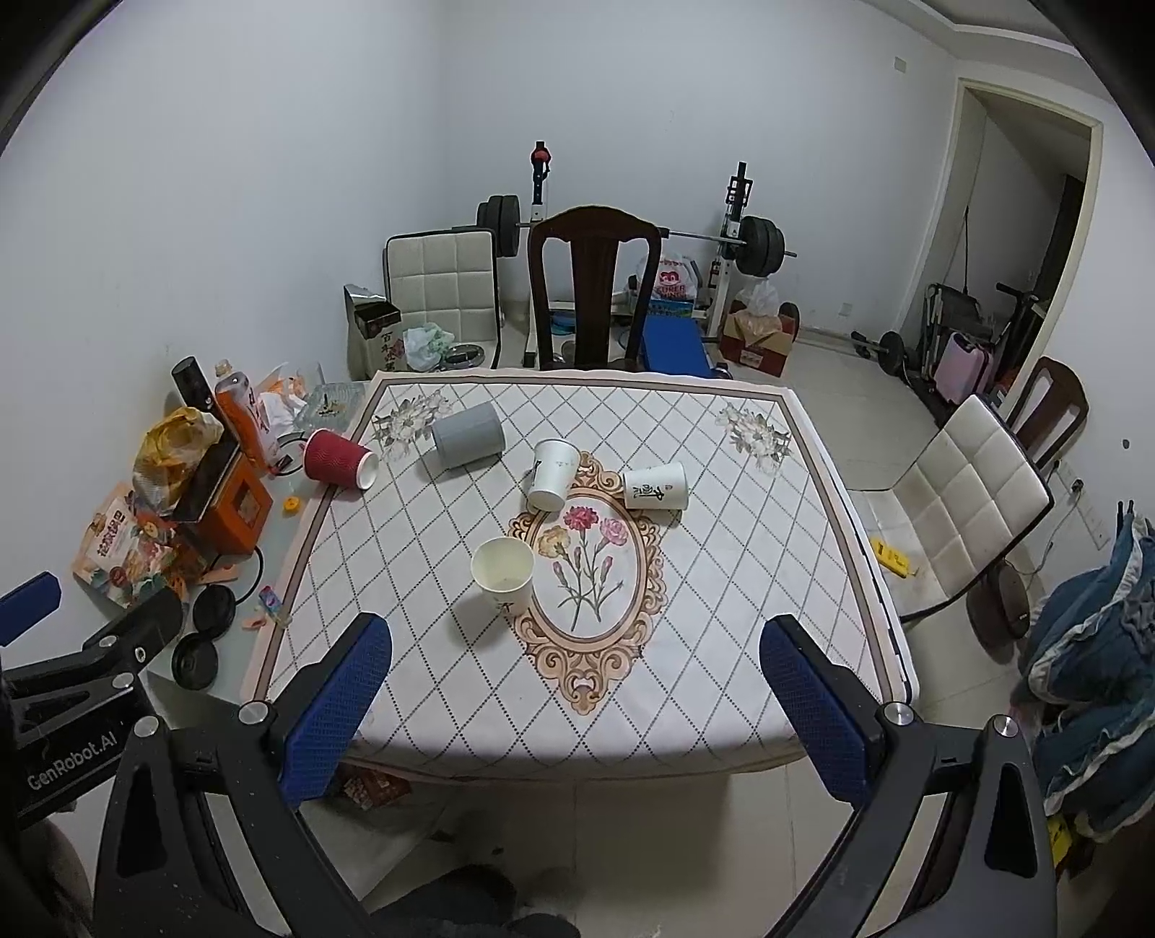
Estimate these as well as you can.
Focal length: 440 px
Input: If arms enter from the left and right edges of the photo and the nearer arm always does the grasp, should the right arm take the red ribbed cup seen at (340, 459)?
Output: no
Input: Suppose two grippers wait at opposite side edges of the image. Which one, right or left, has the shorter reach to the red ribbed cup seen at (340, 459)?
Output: left
